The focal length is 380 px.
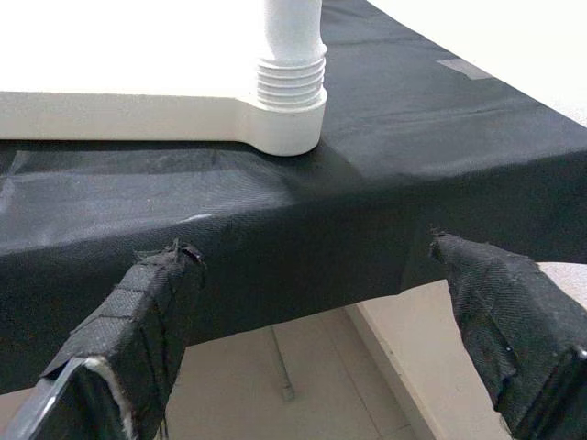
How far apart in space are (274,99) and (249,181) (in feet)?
0.181

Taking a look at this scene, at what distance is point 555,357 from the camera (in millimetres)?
63

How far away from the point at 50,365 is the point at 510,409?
83 millimetres

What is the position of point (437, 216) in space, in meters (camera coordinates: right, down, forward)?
(0.100, -0.003, 0.257)

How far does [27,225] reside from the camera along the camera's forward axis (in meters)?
0.201

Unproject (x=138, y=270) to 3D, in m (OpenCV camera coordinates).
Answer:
(-0.034, 0.011, 0.080)

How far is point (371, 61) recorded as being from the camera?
0.402m

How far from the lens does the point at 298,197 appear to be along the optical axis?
0.229 m

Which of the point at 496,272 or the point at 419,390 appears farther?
the point at 419,390

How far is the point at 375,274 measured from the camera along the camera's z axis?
26.5cm

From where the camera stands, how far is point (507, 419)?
2.85 inches

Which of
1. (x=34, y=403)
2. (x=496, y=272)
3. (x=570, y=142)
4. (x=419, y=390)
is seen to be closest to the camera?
(x=34, y=403)

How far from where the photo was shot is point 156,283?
7.7cm

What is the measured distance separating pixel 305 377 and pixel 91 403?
2.655 feet

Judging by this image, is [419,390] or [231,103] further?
[419,390]

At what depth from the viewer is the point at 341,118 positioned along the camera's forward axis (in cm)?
30.3

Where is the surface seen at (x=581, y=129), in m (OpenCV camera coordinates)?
(0.241, -0.077, 0.307)

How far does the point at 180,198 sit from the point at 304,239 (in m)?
0.079

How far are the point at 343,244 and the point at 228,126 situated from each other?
0.114 m

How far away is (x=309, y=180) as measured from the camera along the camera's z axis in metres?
0.242

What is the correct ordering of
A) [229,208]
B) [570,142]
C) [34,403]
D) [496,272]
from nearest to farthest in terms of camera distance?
1. [34,403]
2. [496,272]
3. [229,208]
4. [570,142]

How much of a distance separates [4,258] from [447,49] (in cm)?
49.5
